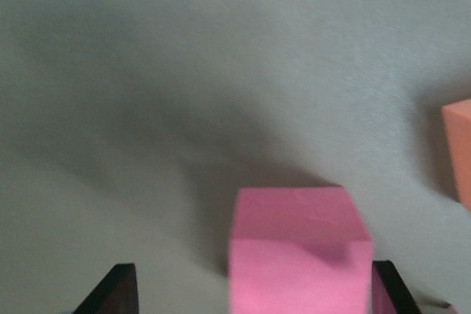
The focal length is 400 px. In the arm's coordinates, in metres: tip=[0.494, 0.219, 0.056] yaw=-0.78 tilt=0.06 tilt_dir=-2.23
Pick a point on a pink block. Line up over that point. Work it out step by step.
Pink block: at (301, 246)
Going straight down, the gripper lands at: (255, 267)
Error right in the picture: about 0.019 m
Error up in the picture: about 0.009 m
Picture right, in the arm's axes = (cos(yaw), sin(yaw)) = (cos(-0.78), sin(-0.78)) = (0.711, -0.703)
Picture up, in the arm's axes = (-sin(yaw), cos(yaw)) = (0.703, 0.711)
Move = error right * picture right + error up * picture up = 0.019 * (0.711, -0.703) + 0.009 * (0.703, 0.711) = (0.020, -0.007) m
New position = tip + move = (0.494, 0.219) + (0.020, -0.007) = (0.514, 0.212) m
Length of the move = sqrt(0.020^2 + (-0.007)^2) = 0.021 m
Lined up already (within 0.02 m)? 0.021 >= 0.02, so no
